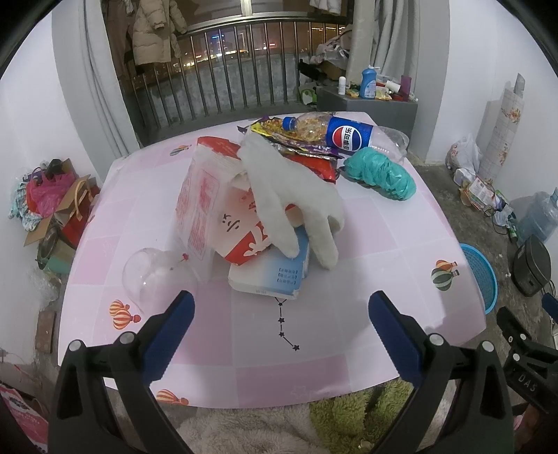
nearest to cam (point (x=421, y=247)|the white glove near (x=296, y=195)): The white glove near (x=296, y=195).
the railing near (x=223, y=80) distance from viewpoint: 186.2 centimetres.
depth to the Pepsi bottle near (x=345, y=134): 34.1 centimetres.
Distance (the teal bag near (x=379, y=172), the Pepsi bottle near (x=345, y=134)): 11.3 centimetres.
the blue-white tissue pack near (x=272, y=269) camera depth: 19.9 centimetres.
